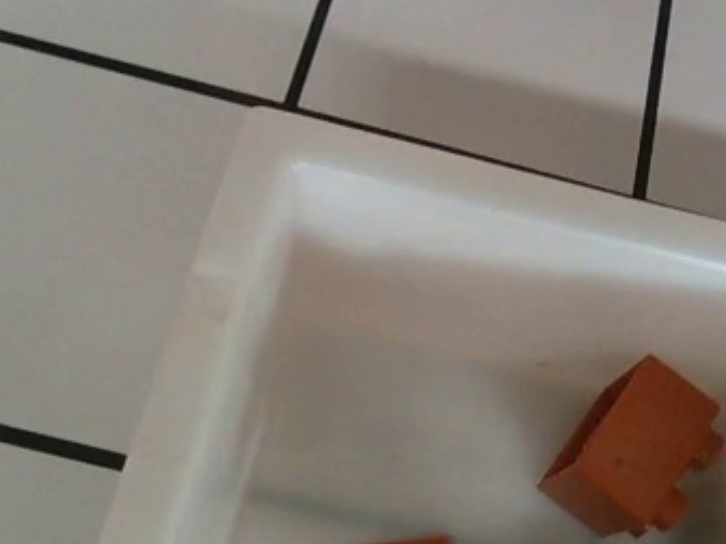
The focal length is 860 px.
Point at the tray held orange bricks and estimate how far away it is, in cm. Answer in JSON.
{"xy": [634, 445], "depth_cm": 17.8}
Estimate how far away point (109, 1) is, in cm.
23.7
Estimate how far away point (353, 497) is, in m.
0.196
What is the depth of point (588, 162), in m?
0.241
